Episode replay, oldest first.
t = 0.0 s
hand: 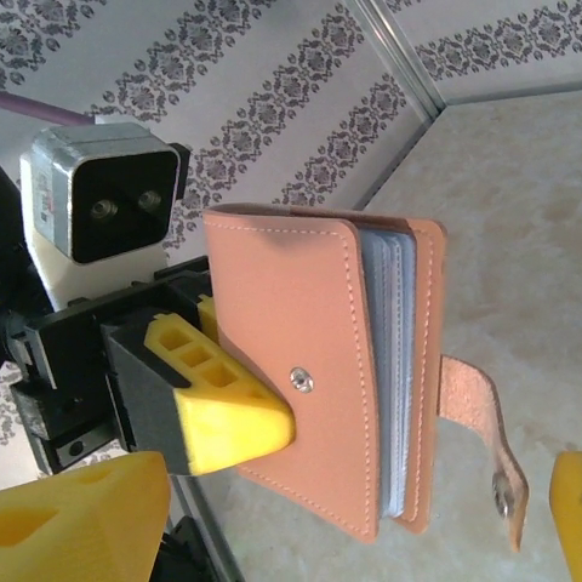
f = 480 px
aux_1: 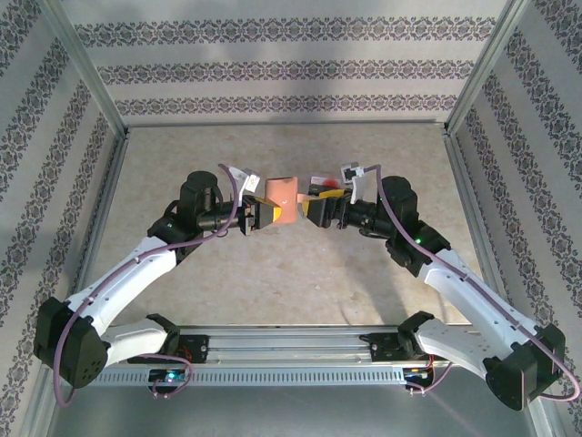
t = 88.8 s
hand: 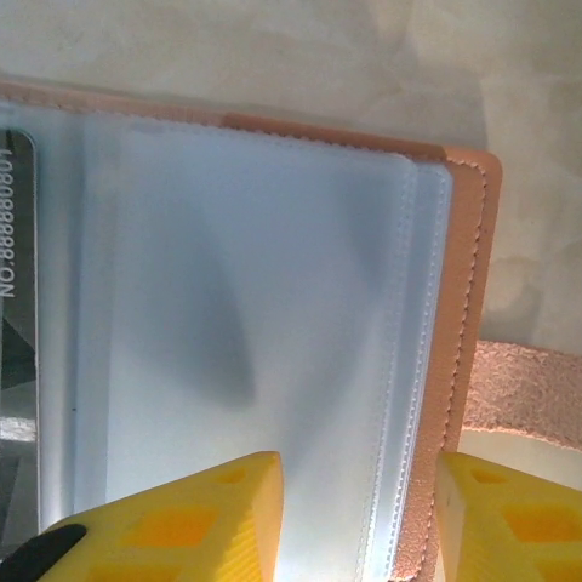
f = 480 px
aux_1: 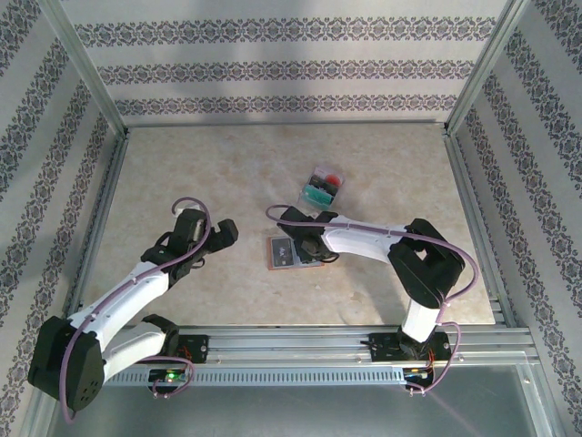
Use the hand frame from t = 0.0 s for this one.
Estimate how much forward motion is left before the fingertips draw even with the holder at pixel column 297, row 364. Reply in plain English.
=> Roughly 56 mm ahead of the tips.
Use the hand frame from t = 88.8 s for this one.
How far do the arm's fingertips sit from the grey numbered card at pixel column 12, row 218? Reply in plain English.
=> That's about 83 mm.
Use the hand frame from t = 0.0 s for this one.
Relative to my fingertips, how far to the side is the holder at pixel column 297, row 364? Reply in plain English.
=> Something like 19 mm left.
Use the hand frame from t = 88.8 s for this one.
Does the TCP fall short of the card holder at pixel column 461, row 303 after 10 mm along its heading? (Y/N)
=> Y
